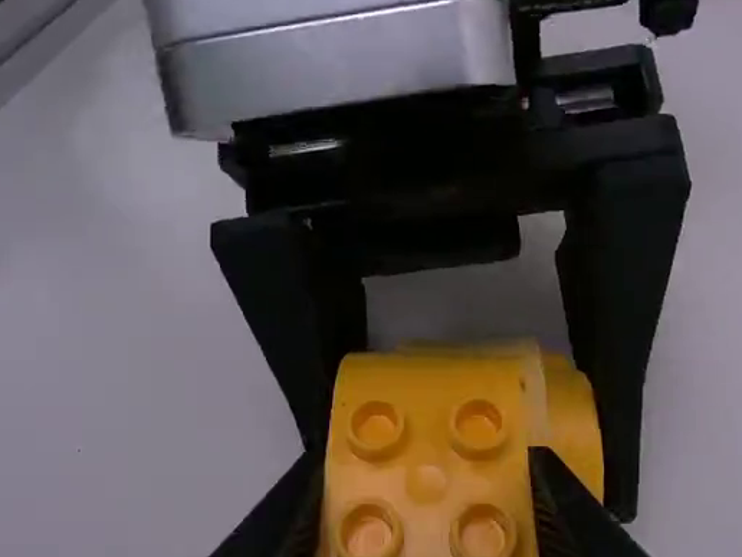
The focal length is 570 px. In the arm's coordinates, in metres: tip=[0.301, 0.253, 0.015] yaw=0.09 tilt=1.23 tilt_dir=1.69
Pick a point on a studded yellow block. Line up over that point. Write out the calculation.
Studded yellow block: at (427, 485)
Where the gripper would land: (432, 481)
Gap right in the picture ≈ 0.000 m
Gap up in the picture ≈ -0.005 m
Picture right, in the arm's axes = (cos(yaw), sin(yaw)) = (cos(0.09), sin(0.09)) = (0.996, 0.090)
Picture up, in the arm's axes = (-sin(yaw), cos(yaw)) = (-0.090, 0.996)
Move = gap right · picture right + gap up · picture up = 0.000 · (0.996, 0.090) + (-0.005) · (-0.090, 0.996) = (0.000, -0.005) m
New position = tip + move = (0.301, 0.253) + (0.000, -0.005) = (0.301, 0.248) m
Length of the move = √(0.000² + (-0.005)²) = 0.005 m
Lined up before the move (within 0.02 m)? 0.005 < 0.02, so yes
